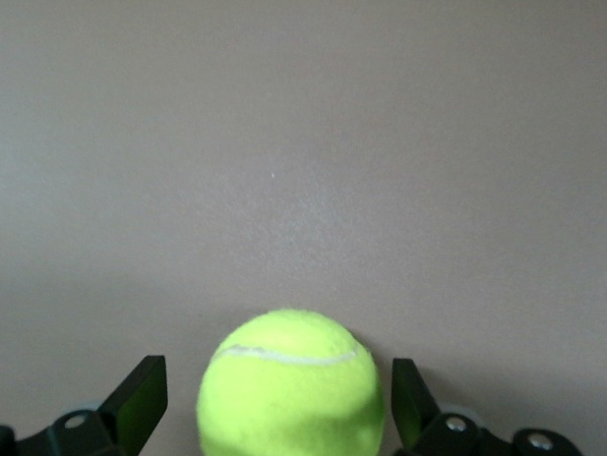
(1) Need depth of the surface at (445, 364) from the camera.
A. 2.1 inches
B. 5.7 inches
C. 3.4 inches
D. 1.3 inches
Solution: B.
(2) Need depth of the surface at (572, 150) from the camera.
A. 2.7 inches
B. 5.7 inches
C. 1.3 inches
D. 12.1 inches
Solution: B.
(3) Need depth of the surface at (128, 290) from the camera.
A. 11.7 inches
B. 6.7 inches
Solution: B.
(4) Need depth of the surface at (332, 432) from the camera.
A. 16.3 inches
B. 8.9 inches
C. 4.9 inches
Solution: C.
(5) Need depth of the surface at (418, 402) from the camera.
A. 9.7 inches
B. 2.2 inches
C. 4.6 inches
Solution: C.
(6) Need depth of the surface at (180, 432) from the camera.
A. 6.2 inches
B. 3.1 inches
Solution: A.
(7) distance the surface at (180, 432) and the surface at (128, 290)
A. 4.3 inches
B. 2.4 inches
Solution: B.
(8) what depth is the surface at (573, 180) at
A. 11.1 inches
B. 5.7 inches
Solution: B.
